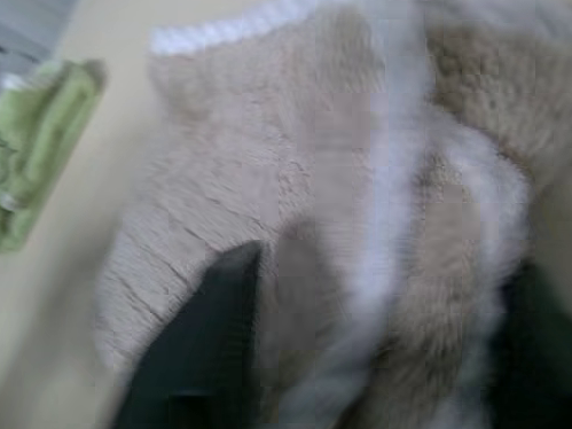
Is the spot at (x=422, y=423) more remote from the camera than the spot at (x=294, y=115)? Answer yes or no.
no
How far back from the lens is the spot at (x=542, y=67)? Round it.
about 8 cm
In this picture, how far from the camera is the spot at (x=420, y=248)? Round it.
about 7 cm
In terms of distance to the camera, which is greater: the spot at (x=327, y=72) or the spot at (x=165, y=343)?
the spot at (x=327, y=72)
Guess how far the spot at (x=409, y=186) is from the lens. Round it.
about 8 cm
